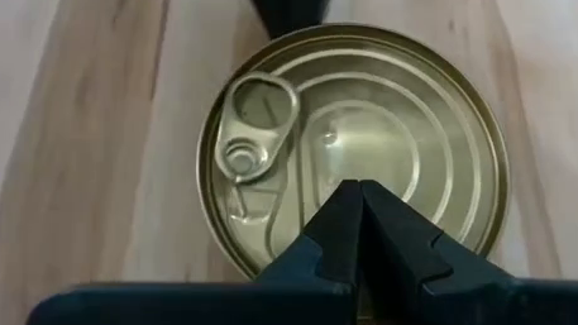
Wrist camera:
From the gripper's point of view, is the gold-lidded tin at [396, 127] more than 4.2 centimetres off center from its aim line? Return a boolean. False
Which horizontal direction does the gold-lidded tin at [396, 127] take toward the silver pull-tab tin at [248, 143] in this image, right or left? left
